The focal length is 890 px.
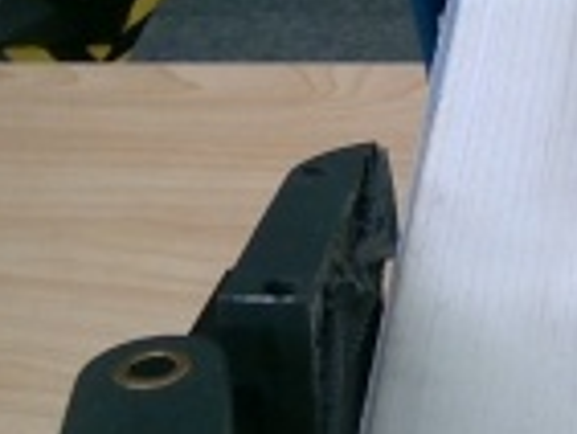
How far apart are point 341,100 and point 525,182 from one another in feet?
1.210

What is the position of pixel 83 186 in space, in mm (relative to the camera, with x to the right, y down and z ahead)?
(-101, -17, 492)

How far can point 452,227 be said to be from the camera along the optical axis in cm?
8.5

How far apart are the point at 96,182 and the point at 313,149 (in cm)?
12.1

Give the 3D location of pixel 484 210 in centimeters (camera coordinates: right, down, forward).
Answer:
(1.9, -0.1, 8.4)

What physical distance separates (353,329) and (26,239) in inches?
16.88

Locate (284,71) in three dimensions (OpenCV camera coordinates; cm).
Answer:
(0.0, -7.7, 47.6)

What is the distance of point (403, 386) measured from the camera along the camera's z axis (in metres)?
0.079

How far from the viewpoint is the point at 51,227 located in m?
0.485

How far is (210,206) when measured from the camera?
448mm

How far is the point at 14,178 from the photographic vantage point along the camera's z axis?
0.518 metres

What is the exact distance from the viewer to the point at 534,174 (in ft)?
0.275

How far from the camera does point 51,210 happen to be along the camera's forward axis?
1.613 ft

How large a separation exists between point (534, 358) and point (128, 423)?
3.4 cm

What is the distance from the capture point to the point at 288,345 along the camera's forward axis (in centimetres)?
7.2

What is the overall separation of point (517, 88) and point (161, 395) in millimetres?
46

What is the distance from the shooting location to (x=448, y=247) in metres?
0.084
